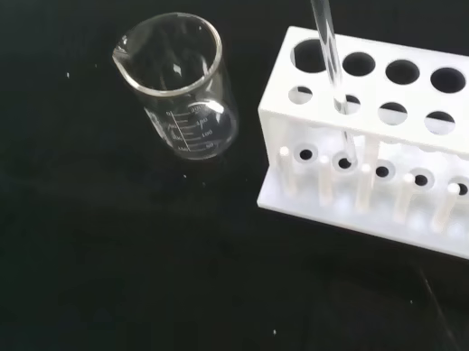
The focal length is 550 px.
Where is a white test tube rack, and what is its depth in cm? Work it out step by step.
Location: (464, 172)
Edge pixels: (410, 243), (444, 54)
Size in the image = √((444 - 410)² + (243 - 54)²) = 192 px
Actual size ≈ 13.1 cm
Distance from the camera = focal length × actual size / size in the image = 550 × 13.1 / 192 = 37.5 cm
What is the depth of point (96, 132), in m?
0.450
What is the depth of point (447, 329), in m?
0.356
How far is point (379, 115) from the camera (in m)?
0.376
